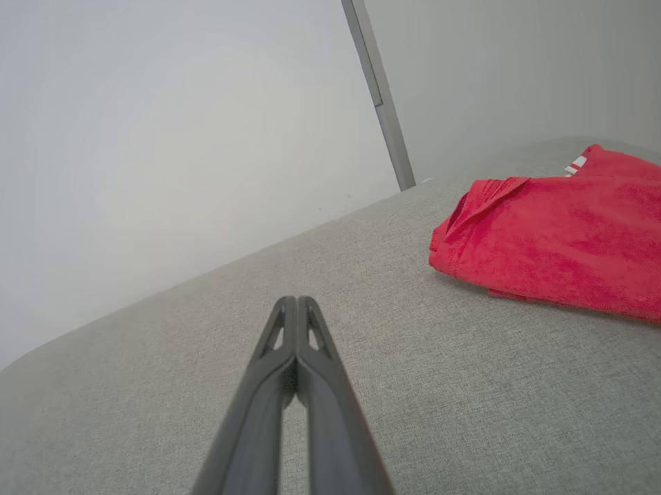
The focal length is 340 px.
Q1. Checking: how far is the point at (348, 108) from my camera right now? I need it in inches. Reply in plain English.
A1. In this image, the depth of the point at (348, 108) is roughly 24 inches.

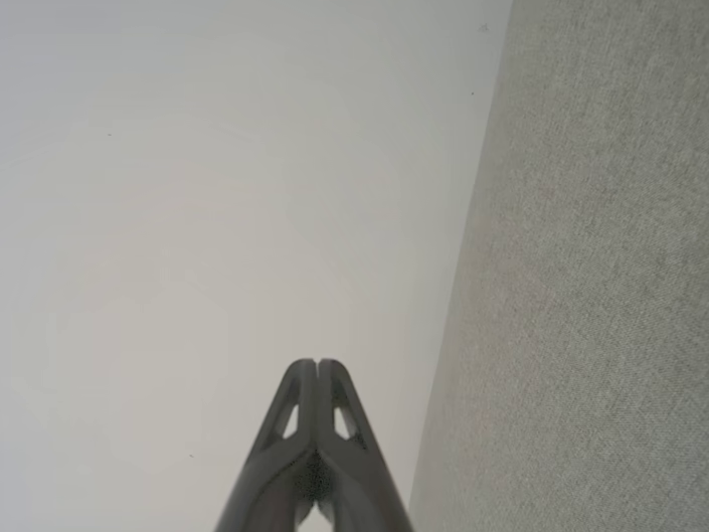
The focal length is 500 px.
Q2. Checking: how far is the point at (419, 131) from my camera right now? I need it in inches. Reply in plain English.
A2. In this image, the depth of the point at (419, 131) is roughly 22 inches.

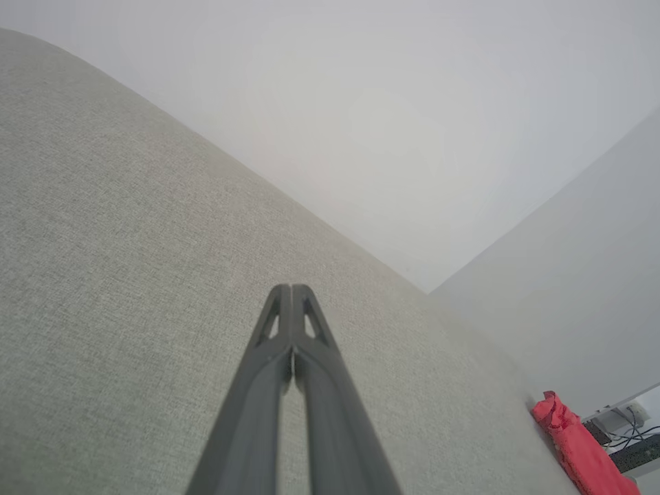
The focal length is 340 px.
Q3. Checking: how far is the point at (471, 20) from my camera right now? I need it in inches. Reply in plain English.
A3. In this image, the depth of the point at (471, 20) is roughly 22 inches.

